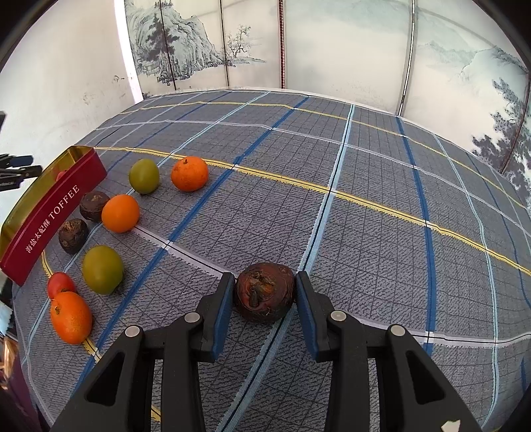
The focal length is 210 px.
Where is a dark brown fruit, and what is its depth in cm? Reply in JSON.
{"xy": [265, 291], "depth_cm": 10.4}
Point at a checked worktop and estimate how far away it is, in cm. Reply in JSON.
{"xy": [365, 199], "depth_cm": 17.5}
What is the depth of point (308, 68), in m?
0.622
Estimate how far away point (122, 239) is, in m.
0.157
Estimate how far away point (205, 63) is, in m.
0.938
